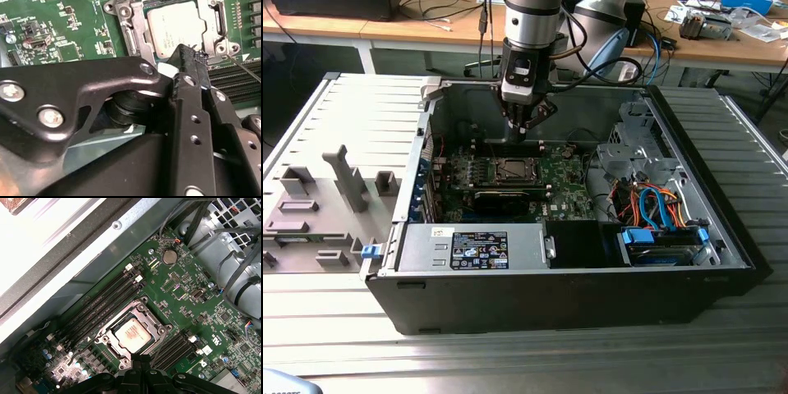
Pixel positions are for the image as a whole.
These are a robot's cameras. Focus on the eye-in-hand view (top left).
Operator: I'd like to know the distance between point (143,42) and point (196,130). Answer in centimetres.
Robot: 15.3 centimetres
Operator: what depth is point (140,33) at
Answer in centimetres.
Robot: 22.7 centimetres
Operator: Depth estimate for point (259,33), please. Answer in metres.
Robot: 0.218 metres
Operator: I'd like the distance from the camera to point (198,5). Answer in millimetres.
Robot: 211 millimetres
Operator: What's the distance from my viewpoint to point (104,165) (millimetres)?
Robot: 75 millimetres
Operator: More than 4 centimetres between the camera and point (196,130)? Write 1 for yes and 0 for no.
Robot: 1
